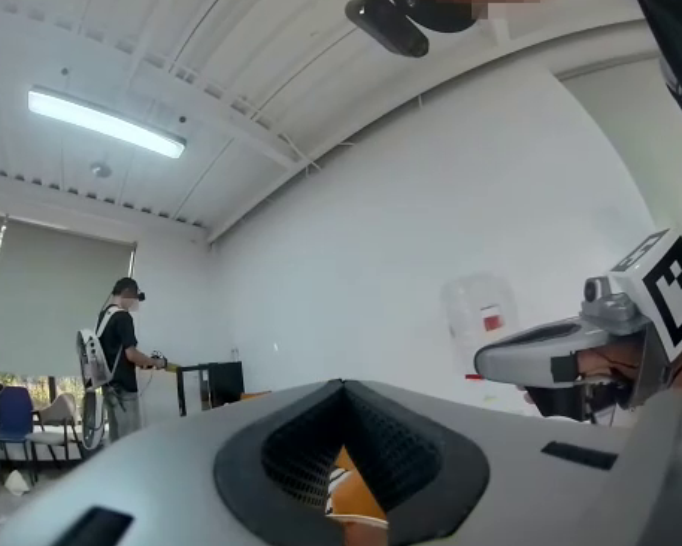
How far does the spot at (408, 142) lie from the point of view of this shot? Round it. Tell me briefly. 1.6 m or so.
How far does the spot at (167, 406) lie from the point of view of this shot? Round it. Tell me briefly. 2.1 m or so.
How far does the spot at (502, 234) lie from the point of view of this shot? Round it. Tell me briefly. 1.2 m or so.
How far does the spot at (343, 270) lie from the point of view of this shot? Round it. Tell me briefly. 1.8 m or so.
